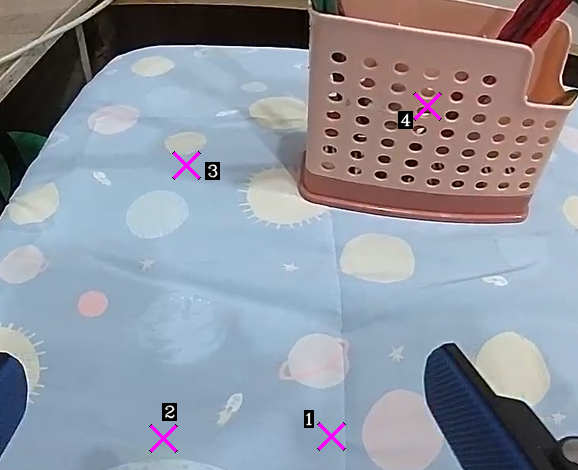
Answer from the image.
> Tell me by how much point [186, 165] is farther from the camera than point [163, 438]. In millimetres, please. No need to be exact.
Estimated 141 millimetres.
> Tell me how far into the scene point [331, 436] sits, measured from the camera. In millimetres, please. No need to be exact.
Around 246 millimetres.
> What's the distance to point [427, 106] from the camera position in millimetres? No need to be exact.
289 millimetres or so.
